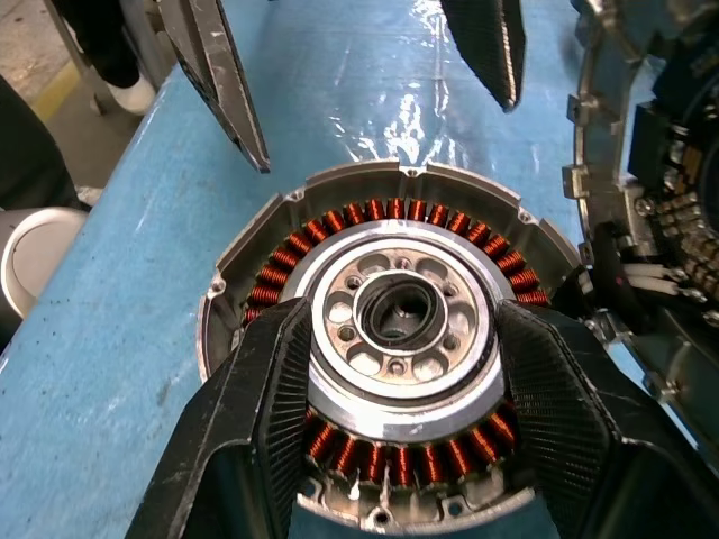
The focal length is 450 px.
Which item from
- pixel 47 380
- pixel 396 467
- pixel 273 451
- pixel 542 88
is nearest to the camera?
pixel 273 451

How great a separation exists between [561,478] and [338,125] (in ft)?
0.51

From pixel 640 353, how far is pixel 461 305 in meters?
0.04

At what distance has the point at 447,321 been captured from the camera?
0.10 meters

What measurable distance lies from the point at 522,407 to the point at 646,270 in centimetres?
3.6

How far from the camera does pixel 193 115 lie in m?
0.19

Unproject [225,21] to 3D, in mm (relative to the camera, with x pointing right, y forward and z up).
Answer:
(-32, 111, 63)

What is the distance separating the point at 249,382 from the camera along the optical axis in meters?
0.07

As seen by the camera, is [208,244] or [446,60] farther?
[446,60]

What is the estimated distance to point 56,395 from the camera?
12.7cm

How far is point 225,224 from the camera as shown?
159mm

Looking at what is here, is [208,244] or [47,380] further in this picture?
[208,244]

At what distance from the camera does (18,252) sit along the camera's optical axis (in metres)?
0.27

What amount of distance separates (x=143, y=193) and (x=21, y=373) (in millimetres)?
73

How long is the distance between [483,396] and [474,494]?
0.061 ft

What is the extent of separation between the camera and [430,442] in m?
0.09

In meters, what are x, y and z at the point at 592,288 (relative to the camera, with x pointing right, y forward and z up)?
(0.054, 0.100, -0.003)

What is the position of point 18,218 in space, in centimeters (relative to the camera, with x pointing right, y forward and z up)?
(-21.8, 28.8, 3.6)

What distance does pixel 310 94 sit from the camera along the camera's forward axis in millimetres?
197

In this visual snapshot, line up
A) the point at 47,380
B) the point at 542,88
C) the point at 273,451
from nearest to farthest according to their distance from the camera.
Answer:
the point at 273,451
the point at 47,380
the point at 542,88

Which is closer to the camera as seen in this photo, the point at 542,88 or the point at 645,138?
the point at 645,138

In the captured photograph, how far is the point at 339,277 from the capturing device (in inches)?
4.18

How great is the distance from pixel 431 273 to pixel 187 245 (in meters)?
0.09
